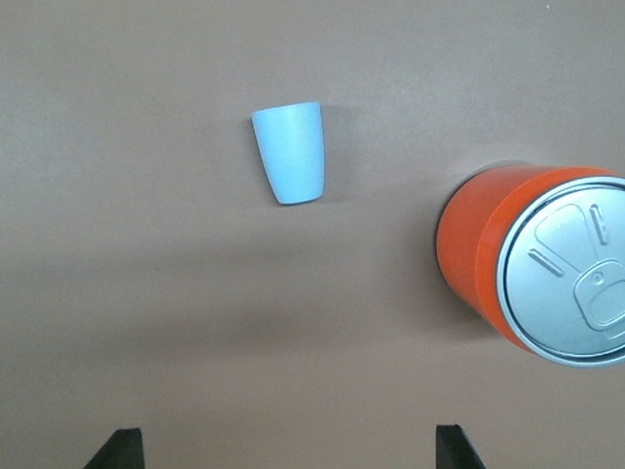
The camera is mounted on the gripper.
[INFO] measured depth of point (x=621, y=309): 41.1cm
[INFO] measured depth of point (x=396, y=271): 62.1cm
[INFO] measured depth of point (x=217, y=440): 66.6cm
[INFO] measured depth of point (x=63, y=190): 62.4cm
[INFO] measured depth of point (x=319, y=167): 55.8cm
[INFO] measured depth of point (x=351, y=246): 62.0cm
